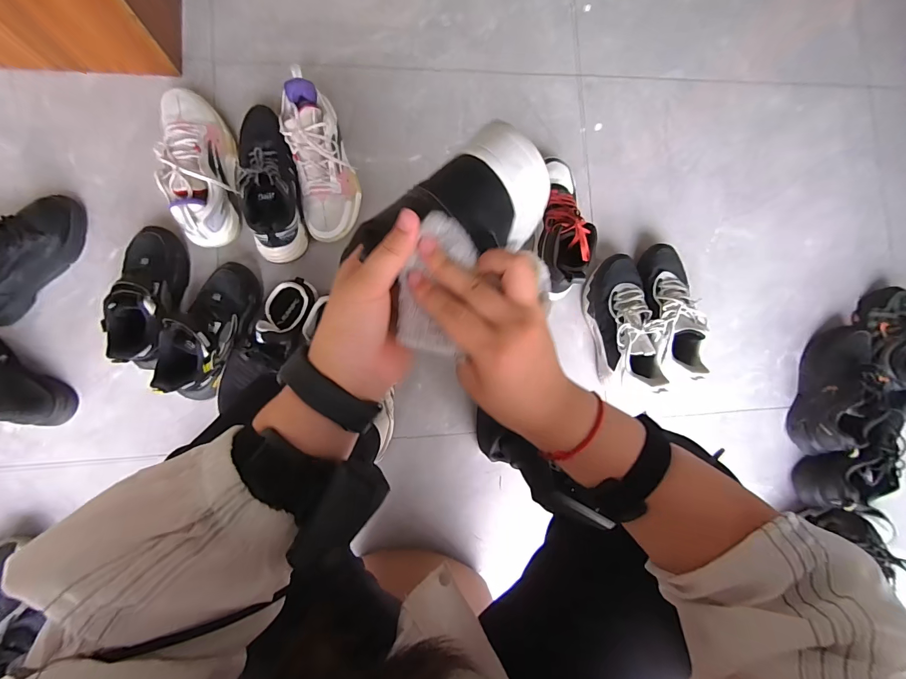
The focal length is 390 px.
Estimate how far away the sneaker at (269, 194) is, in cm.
73.7
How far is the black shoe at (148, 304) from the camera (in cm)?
70.5
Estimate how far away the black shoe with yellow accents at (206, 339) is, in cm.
72.1
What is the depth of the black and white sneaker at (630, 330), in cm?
81.4
